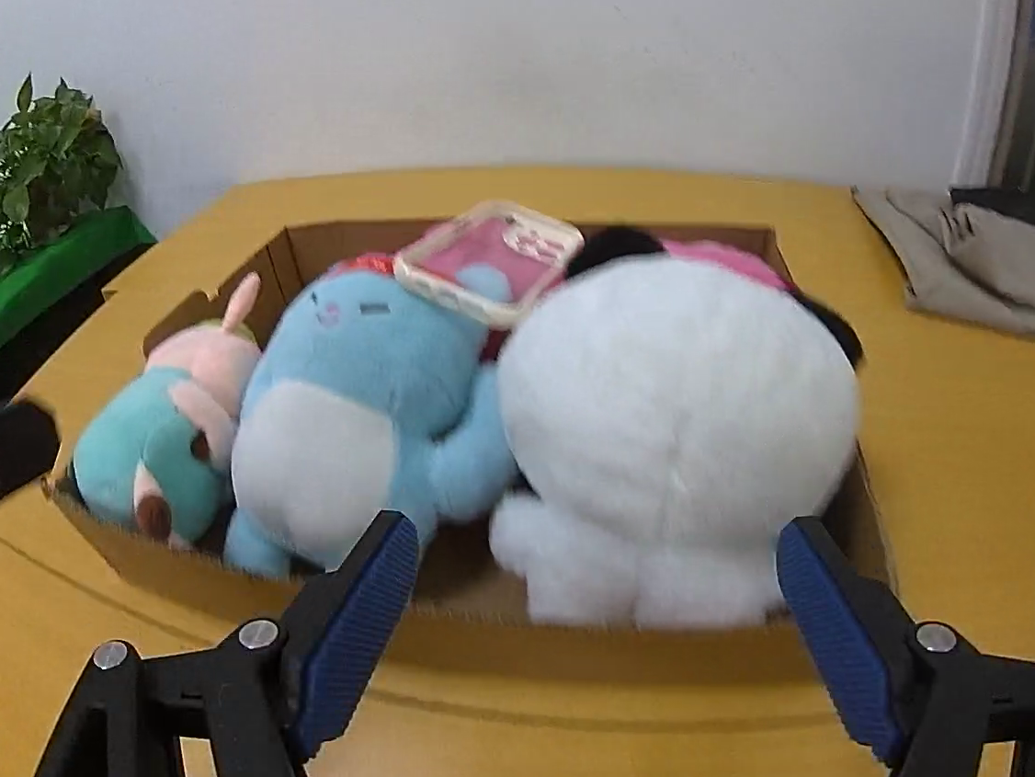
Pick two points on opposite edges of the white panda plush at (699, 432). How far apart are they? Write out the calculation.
True span ≈ 15.4 cm
Edge pixels: (500, 422), (857, 440)
Apparent span = √((857 - 500)² + (440 - 422)²) = 357 px
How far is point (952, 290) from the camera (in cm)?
50.7
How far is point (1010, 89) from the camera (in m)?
0.685
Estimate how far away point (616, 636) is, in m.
0.184
